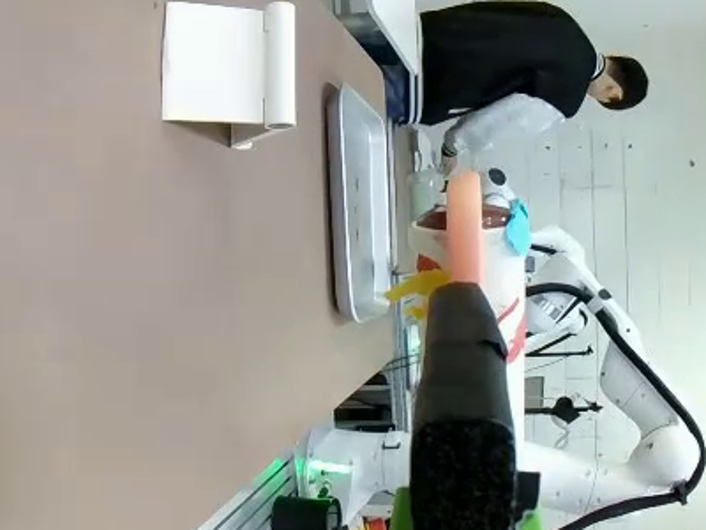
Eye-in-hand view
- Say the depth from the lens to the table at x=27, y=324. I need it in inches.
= 13.3
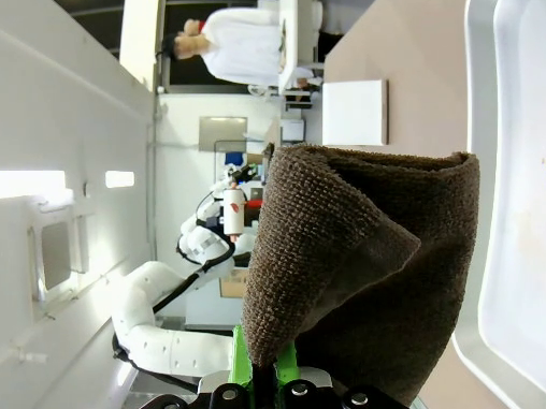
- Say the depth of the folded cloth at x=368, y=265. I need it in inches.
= 4.8
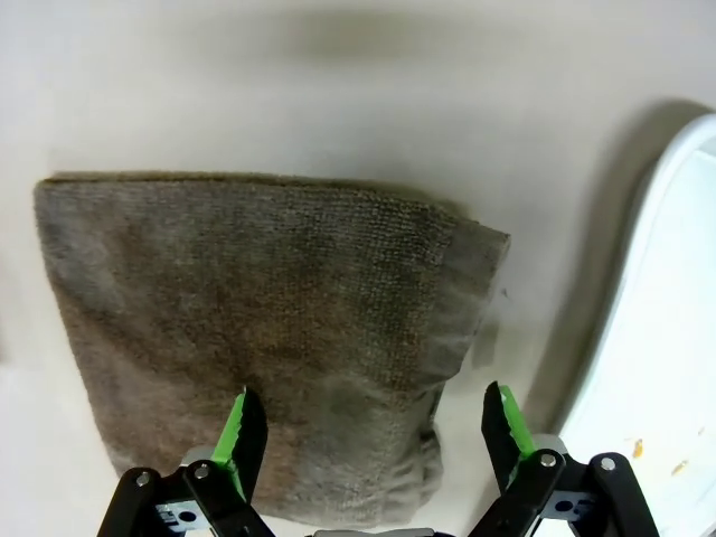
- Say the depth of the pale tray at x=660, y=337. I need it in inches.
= 6.2
